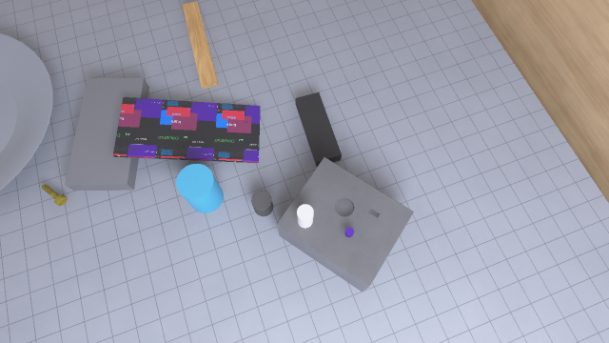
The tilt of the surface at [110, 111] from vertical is 90 degrees.
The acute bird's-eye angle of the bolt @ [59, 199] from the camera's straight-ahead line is 54 degrees.
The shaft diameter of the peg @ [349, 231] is 0.3 inches.
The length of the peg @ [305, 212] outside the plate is 1.1 inches.
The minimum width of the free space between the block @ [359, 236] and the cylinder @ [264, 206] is 0.8 inches.
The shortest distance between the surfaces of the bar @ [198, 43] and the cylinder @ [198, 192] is 4.7 inches.
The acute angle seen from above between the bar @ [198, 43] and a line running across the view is 74 degrees.
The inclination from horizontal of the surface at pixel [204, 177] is 0 degrees.
